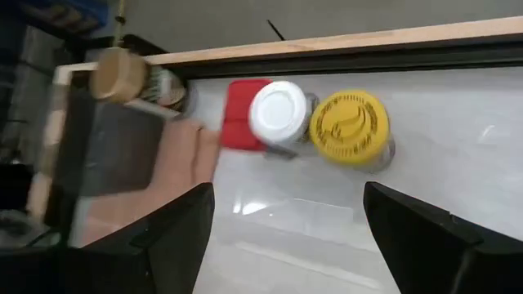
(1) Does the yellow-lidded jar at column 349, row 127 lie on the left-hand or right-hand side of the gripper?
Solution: right
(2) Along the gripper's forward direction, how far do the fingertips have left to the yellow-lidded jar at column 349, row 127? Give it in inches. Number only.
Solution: 2.6
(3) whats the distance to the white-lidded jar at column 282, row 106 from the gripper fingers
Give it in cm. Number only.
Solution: 9.9
